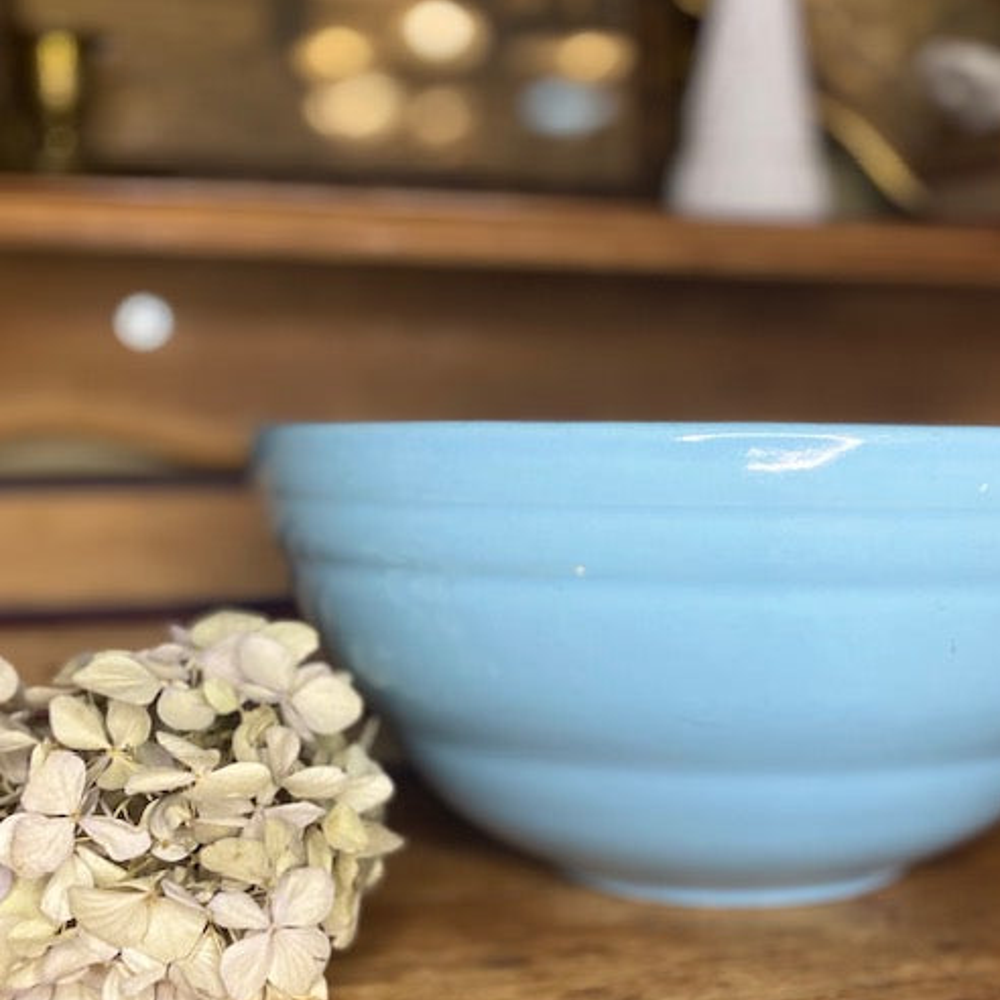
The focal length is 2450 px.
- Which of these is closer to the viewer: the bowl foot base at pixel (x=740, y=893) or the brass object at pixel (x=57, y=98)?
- The bowl foot base
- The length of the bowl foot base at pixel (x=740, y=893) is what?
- 9.4cm
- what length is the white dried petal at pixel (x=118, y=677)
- 2.2cm
